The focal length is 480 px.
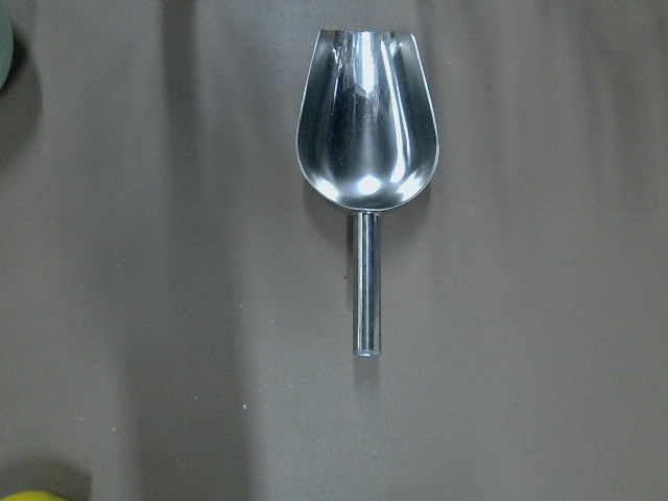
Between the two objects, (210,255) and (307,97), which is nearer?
(307,97)

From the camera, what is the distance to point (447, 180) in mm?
366

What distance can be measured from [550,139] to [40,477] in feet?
1.495

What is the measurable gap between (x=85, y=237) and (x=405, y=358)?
0.832ft

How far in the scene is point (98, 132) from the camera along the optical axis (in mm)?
356

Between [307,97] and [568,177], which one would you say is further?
[568,177]

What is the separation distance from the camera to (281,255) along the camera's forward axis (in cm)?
36.0

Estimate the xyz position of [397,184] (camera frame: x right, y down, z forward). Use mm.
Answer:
(42, -44, 328)

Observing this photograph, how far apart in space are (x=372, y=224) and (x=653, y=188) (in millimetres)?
230

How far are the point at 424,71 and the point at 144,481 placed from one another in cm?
37.0

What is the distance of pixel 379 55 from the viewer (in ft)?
1.137

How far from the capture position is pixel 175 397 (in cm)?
35.5

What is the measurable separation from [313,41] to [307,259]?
16.4cm

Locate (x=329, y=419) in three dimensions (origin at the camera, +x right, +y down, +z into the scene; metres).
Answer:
(-0.004, 0.127, 0.359)

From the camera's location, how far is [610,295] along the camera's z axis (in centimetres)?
36.9

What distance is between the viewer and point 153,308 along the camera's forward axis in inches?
14.00

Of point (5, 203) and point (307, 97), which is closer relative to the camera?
point (307, 97)

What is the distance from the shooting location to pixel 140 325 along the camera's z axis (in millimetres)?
355

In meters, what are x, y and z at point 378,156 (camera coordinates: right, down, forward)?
(0.030, -0.064, 0.334)

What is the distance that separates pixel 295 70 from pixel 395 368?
0.775 feet

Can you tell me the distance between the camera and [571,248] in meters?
0.368
